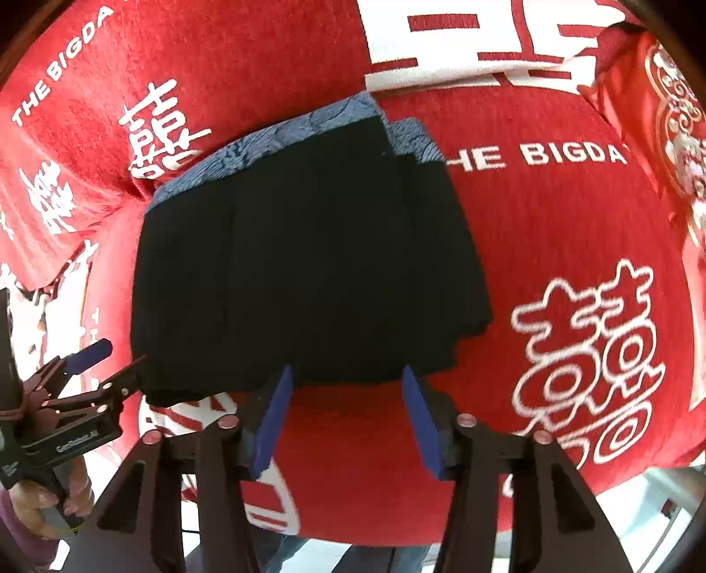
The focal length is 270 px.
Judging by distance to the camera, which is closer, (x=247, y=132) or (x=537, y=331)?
(x=537, y=331)

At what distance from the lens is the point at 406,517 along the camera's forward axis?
0.16m

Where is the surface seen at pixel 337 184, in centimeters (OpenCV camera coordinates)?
(-0.5, -6.8, 14.9)

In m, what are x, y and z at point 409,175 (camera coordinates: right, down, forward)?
(0.039, -0.078, 0.153)

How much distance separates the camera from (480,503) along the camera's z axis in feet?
0.14

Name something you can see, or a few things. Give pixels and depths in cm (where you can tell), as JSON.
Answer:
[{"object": "red embroidered cushion", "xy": [671, 132]}, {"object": "pants", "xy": [309, 265], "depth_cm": 14.6}]

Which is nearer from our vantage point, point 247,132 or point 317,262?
point 317,262

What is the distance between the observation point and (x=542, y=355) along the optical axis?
15.0cm

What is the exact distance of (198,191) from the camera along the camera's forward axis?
0.605 feet

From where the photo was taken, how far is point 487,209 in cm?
18.0

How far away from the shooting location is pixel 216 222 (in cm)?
17.4

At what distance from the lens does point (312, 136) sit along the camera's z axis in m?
0.16

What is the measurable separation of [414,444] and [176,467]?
0.16 meters

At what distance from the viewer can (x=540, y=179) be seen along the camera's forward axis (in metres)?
0.17

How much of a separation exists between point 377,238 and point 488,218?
104mm

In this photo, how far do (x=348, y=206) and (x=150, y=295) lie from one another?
0.559 feet

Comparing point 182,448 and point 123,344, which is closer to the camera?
point 182,448

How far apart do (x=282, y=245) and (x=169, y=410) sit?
0.26 m
